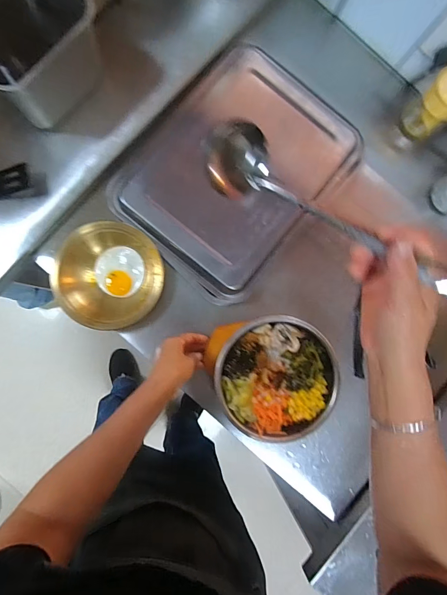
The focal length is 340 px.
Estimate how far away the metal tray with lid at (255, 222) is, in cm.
58.0
